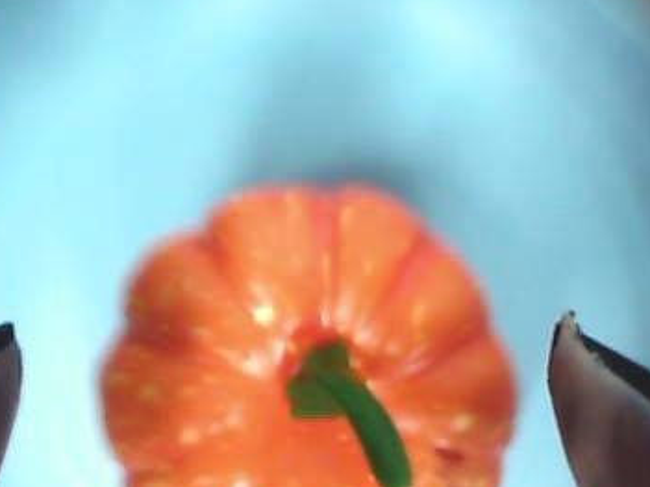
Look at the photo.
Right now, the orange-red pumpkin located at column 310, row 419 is 1.5 cm from the gripper tips.
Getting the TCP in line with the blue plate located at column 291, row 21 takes 0.1 cm right and 3.6 cm up.
